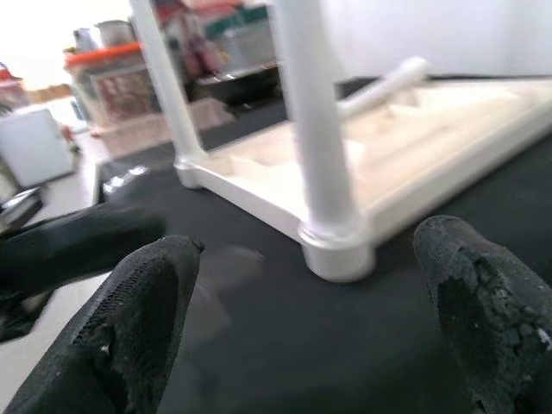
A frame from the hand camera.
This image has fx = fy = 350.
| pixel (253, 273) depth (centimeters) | 30.5 |
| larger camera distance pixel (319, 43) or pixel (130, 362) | pixel (319, 43) |
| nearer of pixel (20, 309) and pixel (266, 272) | pixel (20, 309) |
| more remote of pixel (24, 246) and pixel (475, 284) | pixel (24, 246) |
